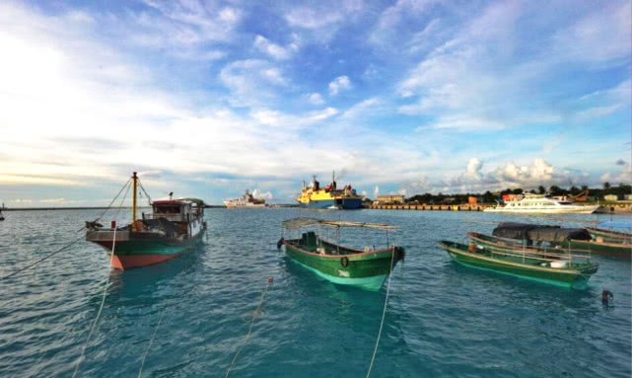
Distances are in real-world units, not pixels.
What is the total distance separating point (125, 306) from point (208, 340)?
6517mm

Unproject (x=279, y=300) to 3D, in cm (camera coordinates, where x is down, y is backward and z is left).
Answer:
(610, -1466, 200)

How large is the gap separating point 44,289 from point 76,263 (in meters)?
8.55

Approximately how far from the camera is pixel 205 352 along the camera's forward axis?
9.51 meters

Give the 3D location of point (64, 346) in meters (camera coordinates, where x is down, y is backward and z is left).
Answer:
(5.81, -9.86, 9.25)

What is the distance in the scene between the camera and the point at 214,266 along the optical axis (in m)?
22.0

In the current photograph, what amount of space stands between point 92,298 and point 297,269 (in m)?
12.5

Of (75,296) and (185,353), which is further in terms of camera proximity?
(75,296)

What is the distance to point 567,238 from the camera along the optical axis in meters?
21.0

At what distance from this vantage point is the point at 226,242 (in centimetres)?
3550

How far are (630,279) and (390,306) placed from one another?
17827 millimetres

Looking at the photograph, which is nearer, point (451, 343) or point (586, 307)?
point (451, 343)

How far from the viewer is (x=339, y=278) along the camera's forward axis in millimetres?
16406

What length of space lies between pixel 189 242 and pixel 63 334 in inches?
655

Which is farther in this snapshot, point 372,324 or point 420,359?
point 372,324

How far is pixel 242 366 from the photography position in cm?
877

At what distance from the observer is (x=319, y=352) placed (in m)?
9.70

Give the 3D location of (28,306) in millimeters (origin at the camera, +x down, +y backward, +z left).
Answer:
(5933, -13547, 14559)

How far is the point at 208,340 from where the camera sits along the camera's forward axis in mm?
10375

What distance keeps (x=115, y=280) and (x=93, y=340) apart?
8.72m

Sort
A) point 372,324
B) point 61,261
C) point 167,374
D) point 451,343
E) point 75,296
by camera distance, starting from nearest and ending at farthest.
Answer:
point 167,374, point 451,343, point 372,324, point 75,296, point 61,261

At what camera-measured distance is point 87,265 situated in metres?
22.3

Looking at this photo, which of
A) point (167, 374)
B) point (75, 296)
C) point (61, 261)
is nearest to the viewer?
point (167, 374)
